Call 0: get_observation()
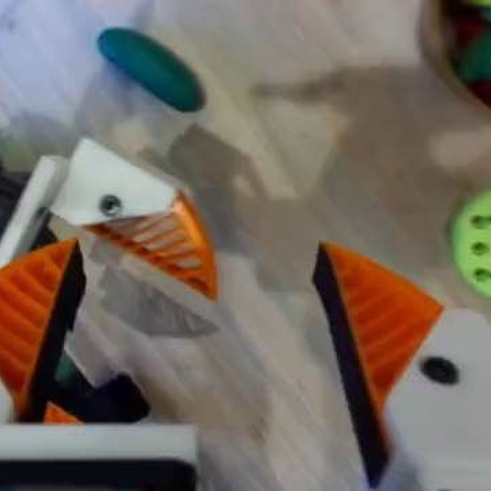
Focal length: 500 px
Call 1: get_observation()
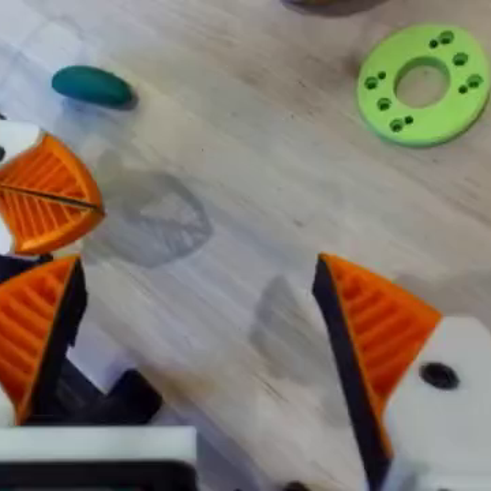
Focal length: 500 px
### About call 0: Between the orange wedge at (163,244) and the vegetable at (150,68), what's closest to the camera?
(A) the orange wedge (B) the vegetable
(A) the orange wedge

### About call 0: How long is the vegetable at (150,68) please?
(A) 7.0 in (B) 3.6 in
(B) 3.6 in

